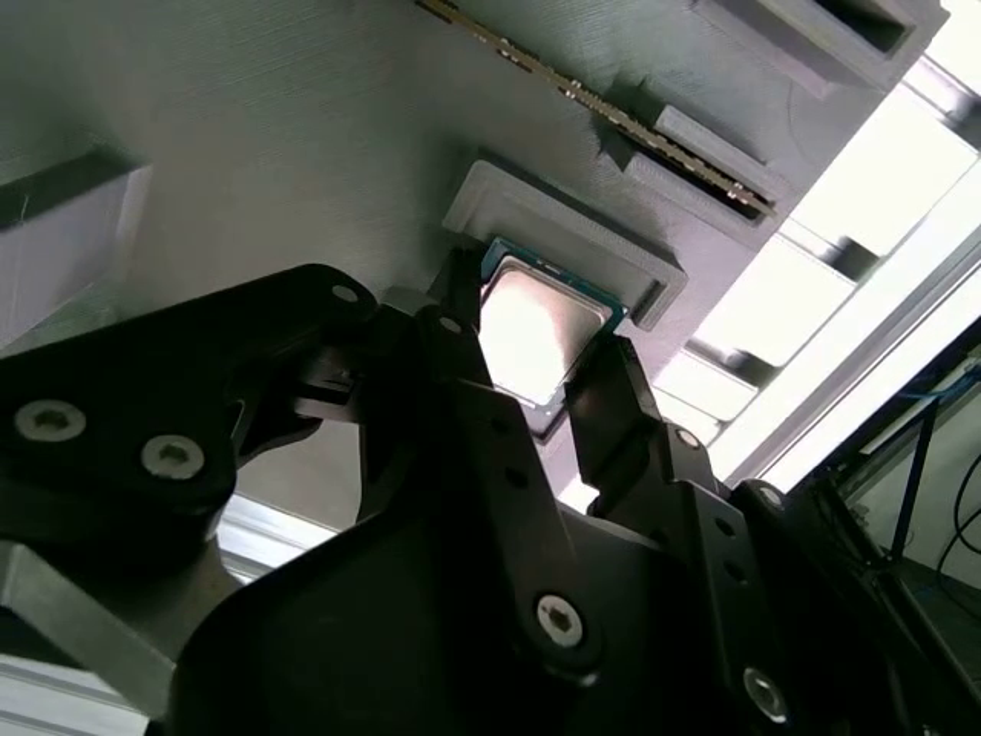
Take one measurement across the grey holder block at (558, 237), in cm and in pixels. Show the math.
Actual size ≈ 5.8 cm
Edges: (461, 188), (675, 298)
Size in pixels = √((675 − 461)² + (298 − 188)²) = 241 px
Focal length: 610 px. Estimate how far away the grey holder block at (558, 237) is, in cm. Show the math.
Distance = focal length × actual size ÷ size in pixels = 610 × 5.8 ÷ 241 = 14.7 cm
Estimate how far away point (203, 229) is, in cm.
15.2
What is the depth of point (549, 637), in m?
0.06
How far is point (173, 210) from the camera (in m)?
0.15
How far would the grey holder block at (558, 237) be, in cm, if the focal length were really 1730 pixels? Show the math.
Distance = focal length × actual size ÷ size in pixels = 1730 × 5.8 ÷ 241 = 41.6 cm
